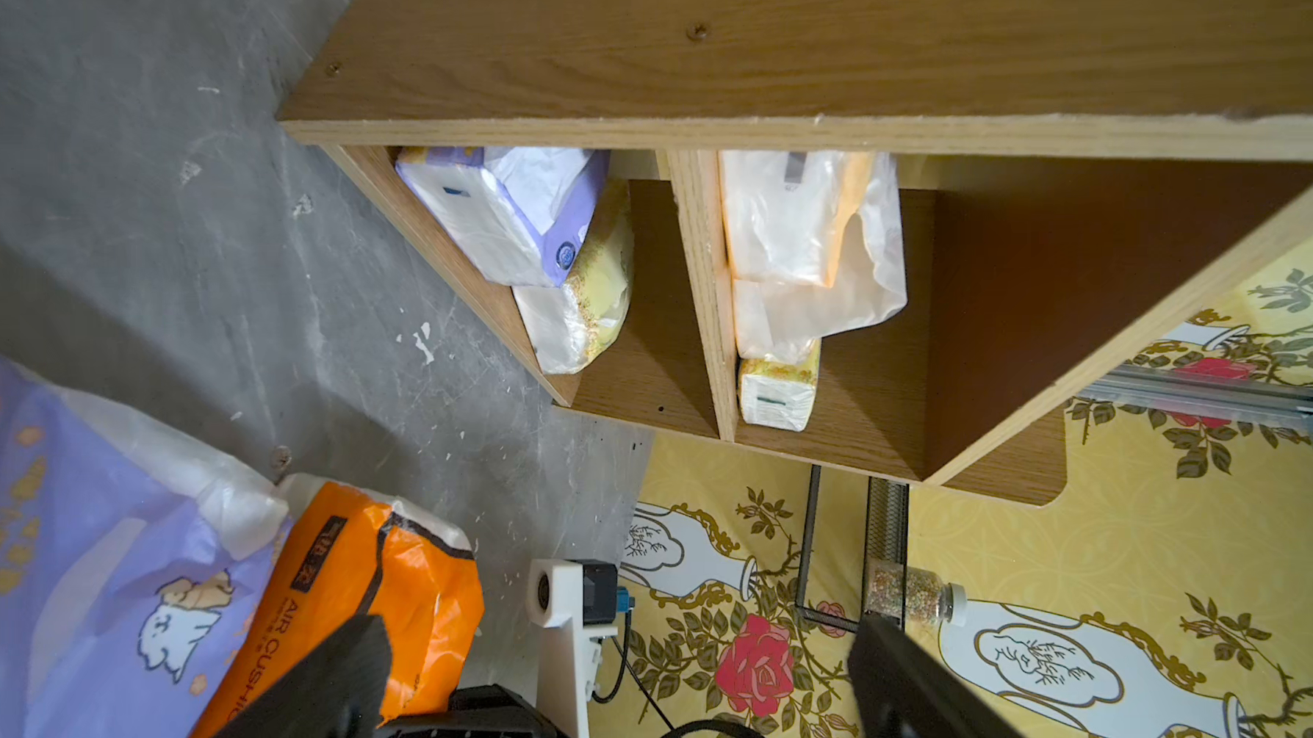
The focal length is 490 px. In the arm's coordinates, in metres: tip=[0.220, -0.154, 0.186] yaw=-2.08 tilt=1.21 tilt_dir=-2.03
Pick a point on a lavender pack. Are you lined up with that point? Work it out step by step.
Lavender pack: at (54, 550)
Where the gripper would land, going straight down: (159, 482)
Offset right in the image ≈ -0.025 m
Offset up in the image ≈ 0.001 m
Image right, in the arm's axes = (cos(yaw), sin(yaw)) = (cos(-2.08), sin(-2.08)) = (-0.487, -0.873)
Image up, in the arm's axes = (-sin(yaw), cos(yaw)) = (0.873, -0.487)
Move = offset right × image right + offset up × image up = -0.025 × (-0.487, -0.873) + 0.001 × (0.873, -0.487) = (0.013, 0.021) m
New position = tip + move = (0.220, -0.154) + (0.013, 0.021) = (0.233, -0.133) m
Length of the move = √(0.013² + 0.021²) = 0.025 m
Lined up (within 0.02 m)? 0.025 ≥ 0.02, so no
